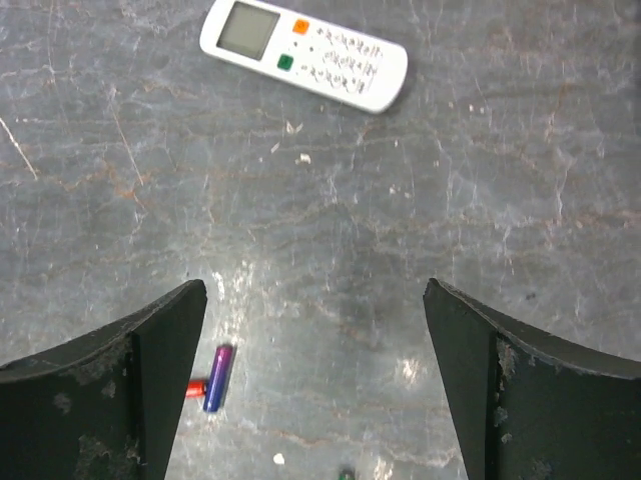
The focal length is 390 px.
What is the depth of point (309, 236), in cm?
26.9
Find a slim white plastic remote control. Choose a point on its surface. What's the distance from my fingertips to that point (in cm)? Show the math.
Where the fingertips would meet: pixel (312, 288), depth ≈ 14.9 cm
Slim white plastic remote control: pixel (342, 64), depth ≈ 25.4 cm
Ahead = object depth - fingertip depth = 25.4 - 14.9 = 10.5 cm
Right of the fingertips ≈ 1.7 cm
Down from the fingertips ≈ -13.3 cm
Straight-line distance = sqrt(ahead^2 + right^2 + down^2) = sqrt(10.5^2 + 1.7^2 + (-13.3)^2) = 17.0 cm
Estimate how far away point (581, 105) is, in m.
0.254
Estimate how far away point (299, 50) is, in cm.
26.0
